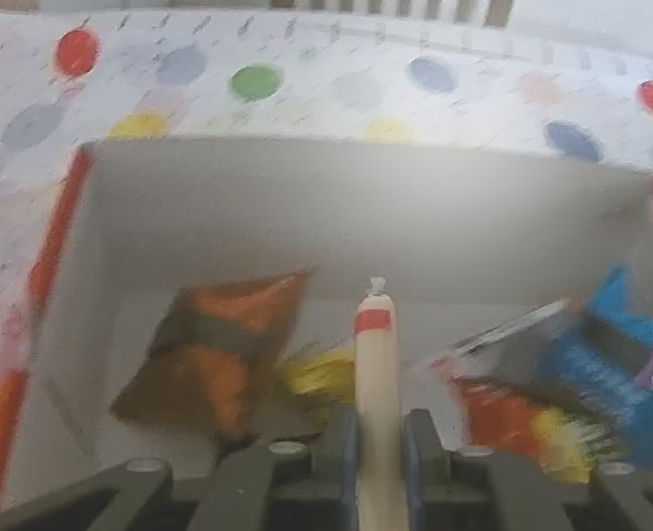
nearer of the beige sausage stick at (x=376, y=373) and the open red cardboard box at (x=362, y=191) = beige sausage stick
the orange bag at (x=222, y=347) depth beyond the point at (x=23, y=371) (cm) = 5.1
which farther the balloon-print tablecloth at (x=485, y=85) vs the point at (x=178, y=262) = balloon-print tablecloth at (x=485, y=85)
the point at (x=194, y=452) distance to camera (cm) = 28.9
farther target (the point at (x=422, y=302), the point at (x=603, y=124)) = point at (x=603, y=124)
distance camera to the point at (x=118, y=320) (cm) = 32.8
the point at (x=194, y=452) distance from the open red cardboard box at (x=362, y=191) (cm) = 14.3
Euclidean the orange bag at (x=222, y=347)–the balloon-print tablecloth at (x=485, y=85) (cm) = 34.0
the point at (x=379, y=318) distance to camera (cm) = 15.3
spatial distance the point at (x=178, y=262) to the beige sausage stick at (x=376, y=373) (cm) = 20.0
